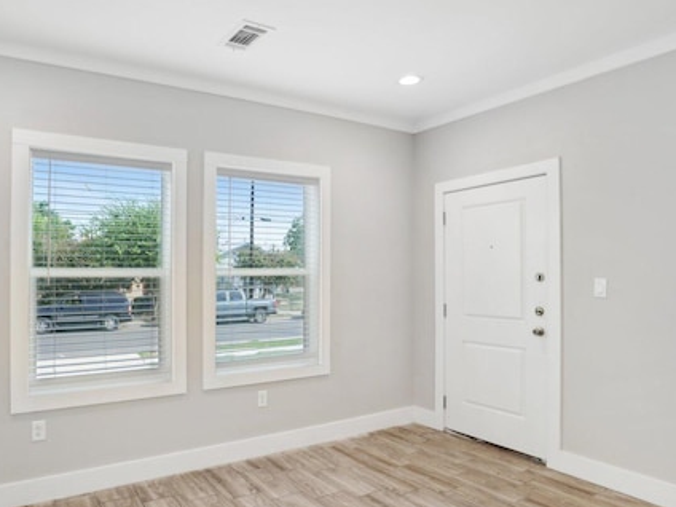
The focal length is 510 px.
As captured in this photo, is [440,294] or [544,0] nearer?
[544,0]

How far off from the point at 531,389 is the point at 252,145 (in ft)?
8.78

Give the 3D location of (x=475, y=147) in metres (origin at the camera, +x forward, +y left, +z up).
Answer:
(4.19, -1.06, 0.83)

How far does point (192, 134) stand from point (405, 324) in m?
2.45

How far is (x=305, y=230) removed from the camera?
4.09m

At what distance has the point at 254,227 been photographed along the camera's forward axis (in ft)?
12.4

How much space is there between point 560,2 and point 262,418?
312 cm

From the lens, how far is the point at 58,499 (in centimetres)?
276

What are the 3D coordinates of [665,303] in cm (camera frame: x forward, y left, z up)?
(311, -186, -30)

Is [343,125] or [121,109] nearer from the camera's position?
[121,109]

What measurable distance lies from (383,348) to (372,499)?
5.23ft

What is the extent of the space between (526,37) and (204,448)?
10.7ft

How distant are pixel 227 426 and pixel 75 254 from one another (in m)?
1.57

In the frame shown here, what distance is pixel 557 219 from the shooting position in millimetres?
3621

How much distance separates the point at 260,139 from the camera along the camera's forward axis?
377 cm

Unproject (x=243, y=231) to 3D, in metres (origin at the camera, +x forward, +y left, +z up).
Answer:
(3.72, 0.72, 0.16)

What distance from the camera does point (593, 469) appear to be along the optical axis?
3.34 m

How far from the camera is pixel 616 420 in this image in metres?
3.28

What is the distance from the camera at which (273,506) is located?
282cm

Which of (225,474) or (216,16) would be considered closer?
(216,16)

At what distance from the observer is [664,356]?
3.10 metres

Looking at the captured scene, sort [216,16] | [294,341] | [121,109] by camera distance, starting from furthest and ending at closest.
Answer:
[294,341]
[121,109]
[216,16]

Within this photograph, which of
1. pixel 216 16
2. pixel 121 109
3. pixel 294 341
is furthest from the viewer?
pixel 294 341
